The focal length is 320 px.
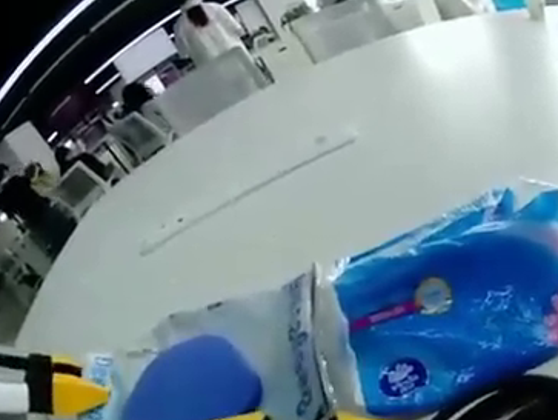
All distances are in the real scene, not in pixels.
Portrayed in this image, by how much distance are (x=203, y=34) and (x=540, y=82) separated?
240.4 cm

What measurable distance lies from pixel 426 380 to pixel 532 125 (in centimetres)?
26.0

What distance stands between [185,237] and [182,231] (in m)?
0.021

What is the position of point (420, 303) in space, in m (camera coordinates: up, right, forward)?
(-0.042, 0.066, 0.135)

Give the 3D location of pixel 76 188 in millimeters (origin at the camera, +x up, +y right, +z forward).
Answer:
(267, -1728, 2375)

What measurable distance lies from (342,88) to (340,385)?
1.685 feet

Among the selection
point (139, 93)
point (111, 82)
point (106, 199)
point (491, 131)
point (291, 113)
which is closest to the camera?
point (491, 131)

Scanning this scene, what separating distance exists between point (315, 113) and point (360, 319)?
39.8 centimetres

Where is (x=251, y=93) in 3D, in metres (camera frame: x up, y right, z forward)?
(0.522, -0.123, 1.362)

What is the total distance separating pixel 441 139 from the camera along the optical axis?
27.1 cm

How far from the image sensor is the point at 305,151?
1.240 ft

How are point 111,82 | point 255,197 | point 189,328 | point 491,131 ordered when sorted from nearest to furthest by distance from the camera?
1. point 189,328
2. point 491,131
3. point 255,197
4. point 111,82

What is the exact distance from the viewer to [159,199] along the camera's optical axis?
535 mm

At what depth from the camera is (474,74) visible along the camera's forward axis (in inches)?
14.44

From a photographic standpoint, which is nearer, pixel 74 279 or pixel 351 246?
pixel 351 246

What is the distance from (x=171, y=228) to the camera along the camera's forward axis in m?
0.399

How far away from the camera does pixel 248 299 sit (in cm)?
20.3

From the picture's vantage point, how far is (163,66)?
2897 millimetres

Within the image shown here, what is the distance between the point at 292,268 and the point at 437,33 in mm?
783

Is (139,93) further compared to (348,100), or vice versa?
(139,93)

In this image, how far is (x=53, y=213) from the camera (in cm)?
282.8

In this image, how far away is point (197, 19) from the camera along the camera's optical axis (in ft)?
6.949

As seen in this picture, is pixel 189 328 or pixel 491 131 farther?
pixel 491 131
